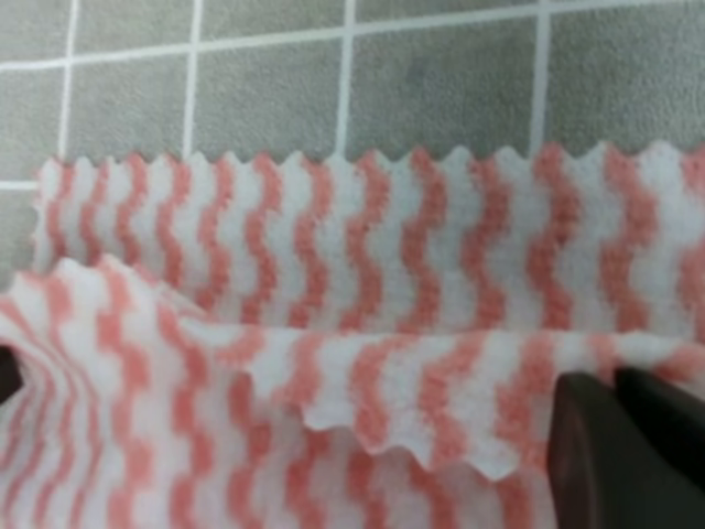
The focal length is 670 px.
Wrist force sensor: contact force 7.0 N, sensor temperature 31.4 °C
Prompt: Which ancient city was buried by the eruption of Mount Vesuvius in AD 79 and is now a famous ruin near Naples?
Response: Pompeii

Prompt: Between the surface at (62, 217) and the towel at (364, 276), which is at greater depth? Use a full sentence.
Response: Of the surface at (62, 217) and the towel at (364, 276), the camera is farther from the surface at (62, 217).

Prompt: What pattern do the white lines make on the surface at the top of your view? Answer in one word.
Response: Grid

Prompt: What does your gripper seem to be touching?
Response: a red and white striped cloth

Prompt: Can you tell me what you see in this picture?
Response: A cloth with wavy red and white stripes and zigzag edges lies partly folded on a grey surface with white lines, with dark gripper parts at the edges.

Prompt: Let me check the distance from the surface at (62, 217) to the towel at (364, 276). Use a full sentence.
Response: As the crow flies, the surface at (62, 217) to the towel at (364, 276) is 9.9 cm.

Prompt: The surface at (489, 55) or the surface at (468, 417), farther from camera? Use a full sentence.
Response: From the camera's viewpoint, the farther of the surface at (489, 55) and the surface at (468, 417) is the surface at (489, 55).

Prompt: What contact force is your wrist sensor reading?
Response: The contact force reads 7.0 N.

